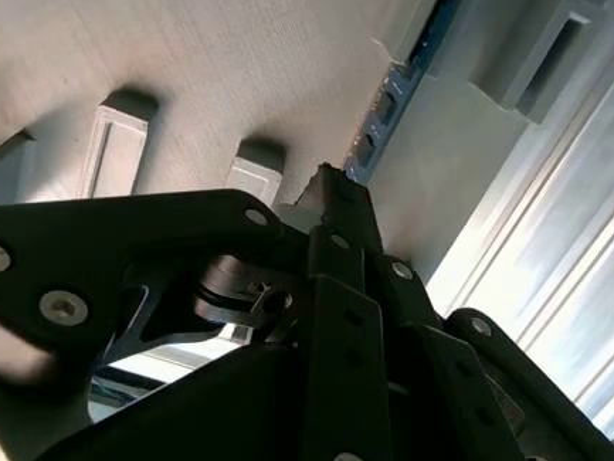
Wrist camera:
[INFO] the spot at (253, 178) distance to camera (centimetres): 19.4
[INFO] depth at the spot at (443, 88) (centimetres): 19.0
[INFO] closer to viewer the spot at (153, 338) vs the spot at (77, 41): spot at (153, 338)
